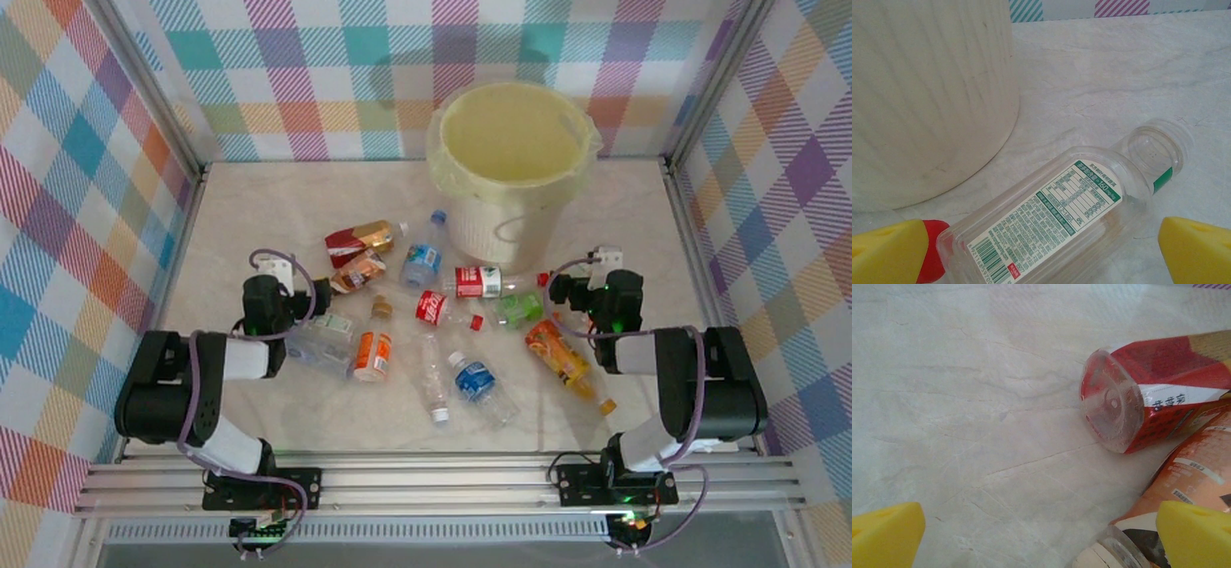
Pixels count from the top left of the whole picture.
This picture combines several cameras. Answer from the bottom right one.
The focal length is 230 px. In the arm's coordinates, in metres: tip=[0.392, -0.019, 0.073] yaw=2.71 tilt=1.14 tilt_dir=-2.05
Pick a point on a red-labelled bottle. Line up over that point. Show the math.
Red-labelled bottle: at (1160, 390)
Where the gripper would land: (1031, 546)
Error right in the image ~ 0.067 m
Error up in the image ~ 0.066 m
Image right, in the arm's axes = (cos(yaw), sin(yaw)) = (cos(2.71), sin(2.71)) = (-0.908, 0.418)
Image up, in the arm's axes = (-sin(yaw), cos(yaw)) = (-0.418, -0.908)
Move = error right * image right + error up * image up = 0.067 * (-0.908, 0.418) + 0.066 * (-0.418, -0.908) = (-0.088, -0.032) m
Target = tip + move = (0.392, -0.019) + (-0.088, -0.032) = (0.304, -0.051) m
Distance to move = sqrt((-0.088)**2 + (-0.032)**2) = 0.094 m
Lined up before the move (within 0.02 m)? 0.094 >= 0.02, so no
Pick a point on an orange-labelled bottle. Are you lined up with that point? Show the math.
Orange-labelled bottle: at (1193, 473)
Where the gripper would land: (1031, 546)
Error right in the image ~ 0.079 m
Error up in the image ~ 0.024 m
Image right, in the arm's axes = (cos(yaw), sin(yaw)) = (cos(2.71), sin(2.71)) = (-0.908, 0.418)
Image up, in the arm's axes = (-sin(yaw), cos(yaw)) = (-0.418, -0.908)
Move = error right * image right + error up * image up = 0.079 * (-0.908, 0.418) + 0.024 * (-0.418, -0.908) = (-0.082, 0.011) m
Target = tip + move = (0.392, -0.019) + (-0.082, 0.011) = (0.310, -0.008) m
Distance to move = sqrt((-0.082)**2 + 0.011**2) = 0.083 m
Lined up (within 0.02 m)? 0.083 >= 0.02, so no
